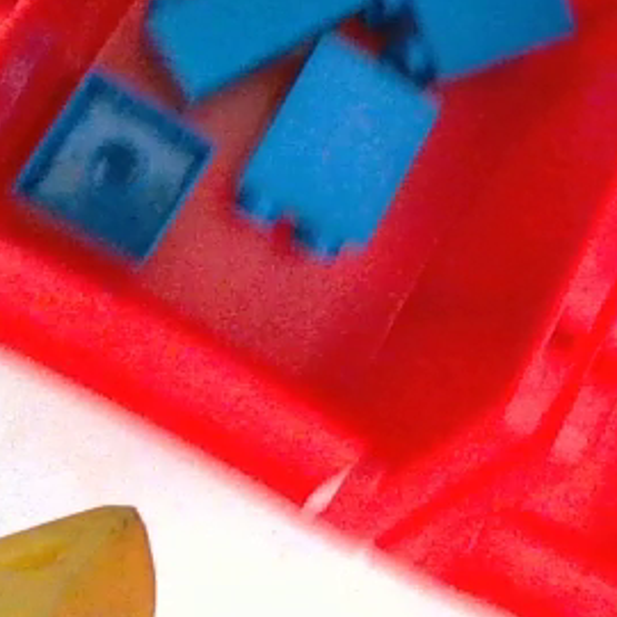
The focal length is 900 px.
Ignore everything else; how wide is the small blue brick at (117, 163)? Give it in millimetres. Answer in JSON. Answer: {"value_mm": 31}
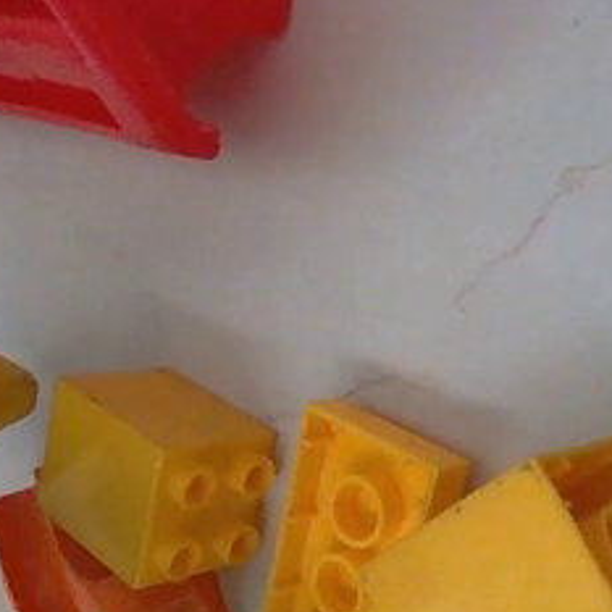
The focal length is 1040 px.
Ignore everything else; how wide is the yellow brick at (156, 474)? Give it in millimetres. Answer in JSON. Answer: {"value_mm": 48}
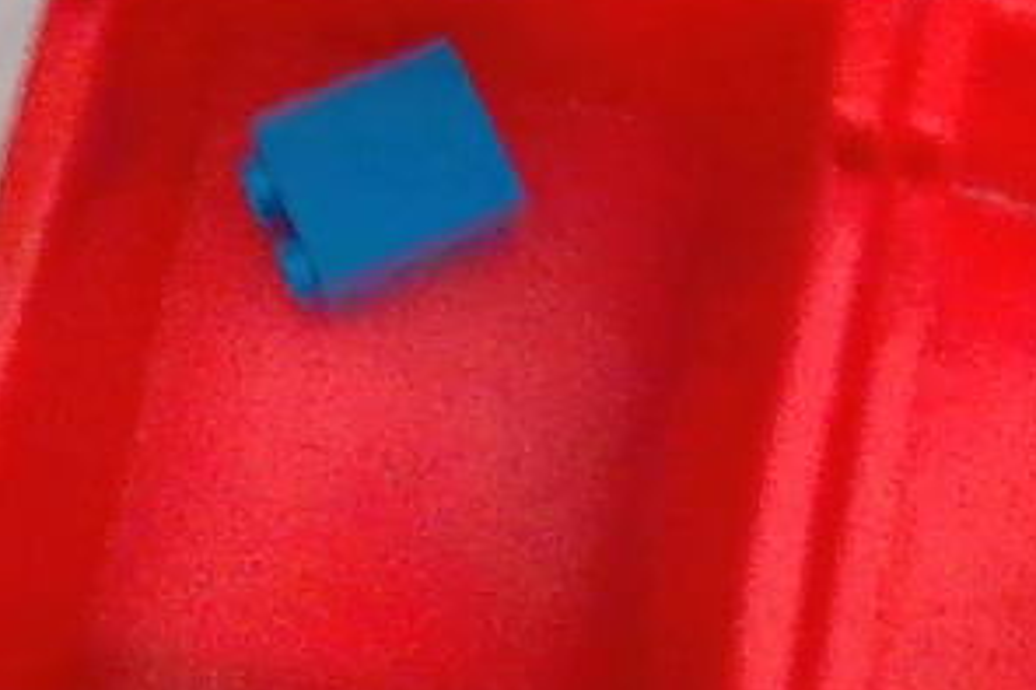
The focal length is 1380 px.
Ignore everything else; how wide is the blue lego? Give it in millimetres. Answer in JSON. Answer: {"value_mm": 46}
